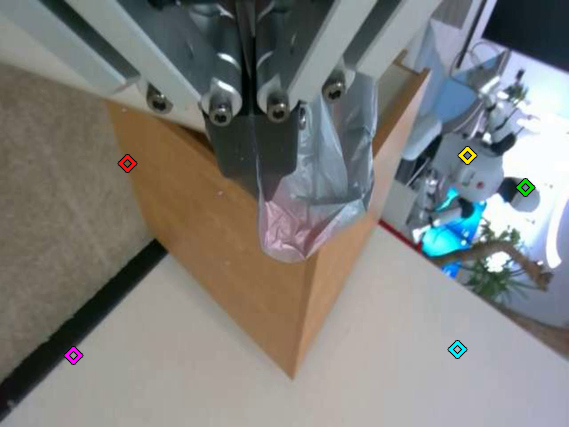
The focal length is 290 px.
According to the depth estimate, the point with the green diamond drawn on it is 1.741 m from the camera.
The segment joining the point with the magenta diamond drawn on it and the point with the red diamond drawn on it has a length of 0.319 m.
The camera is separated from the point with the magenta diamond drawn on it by 0.598 m.
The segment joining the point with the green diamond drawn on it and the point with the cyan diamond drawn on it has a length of 1.586 m.
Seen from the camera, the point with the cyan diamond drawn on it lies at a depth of 0.639 m.
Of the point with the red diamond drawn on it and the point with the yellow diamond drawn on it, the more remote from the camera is the point with the yellow diamond drawn on it.
